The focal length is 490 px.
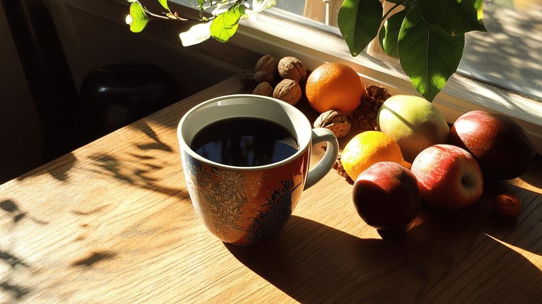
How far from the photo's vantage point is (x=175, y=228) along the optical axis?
638mm

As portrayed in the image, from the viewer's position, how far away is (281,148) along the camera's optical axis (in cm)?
56

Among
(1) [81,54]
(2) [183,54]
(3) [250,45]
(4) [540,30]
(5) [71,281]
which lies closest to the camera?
(5) [71,281]

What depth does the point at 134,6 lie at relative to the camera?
495 millimetres

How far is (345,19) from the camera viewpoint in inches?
15.5

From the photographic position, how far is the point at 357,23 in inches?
15.5

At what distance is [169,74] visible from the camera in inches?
46.1

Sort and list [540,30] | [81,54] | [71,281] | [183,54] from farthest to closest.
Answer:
[81,54]
[183,54]
[540,30]
[71,281]

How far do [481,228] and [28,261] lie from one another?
57cm

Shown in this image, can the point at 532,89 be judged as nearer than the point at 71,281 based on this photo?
No

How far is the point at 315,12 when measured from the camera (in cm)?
99

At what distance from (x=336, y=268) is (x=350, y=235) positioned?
0.06 m

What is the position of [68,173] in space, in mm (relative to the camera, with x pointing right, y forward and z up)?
(-293, 718, -31)

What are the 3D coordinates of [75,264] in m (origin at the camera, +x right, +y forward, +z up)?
(-0.23, 0.58, -0.13)

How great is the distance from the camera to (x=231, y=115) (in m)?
0.60

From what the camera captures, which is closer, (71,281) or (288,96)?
(71,281)

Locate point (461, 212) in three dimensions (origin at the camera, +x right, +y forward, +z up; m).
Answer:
(0.26, 0.66, -0.08)

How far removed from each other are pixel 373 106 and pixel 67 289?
21.3 inches

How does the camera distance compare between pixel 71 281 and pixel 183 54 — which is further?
pixel 183 54

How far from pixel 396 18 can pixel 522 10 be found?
0.49 m

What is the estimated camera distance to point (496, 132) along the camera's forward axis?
670mm

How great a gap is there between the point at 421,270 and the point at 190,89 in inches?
32.2

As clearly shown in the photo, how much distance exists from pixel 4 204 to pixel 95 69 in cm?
55
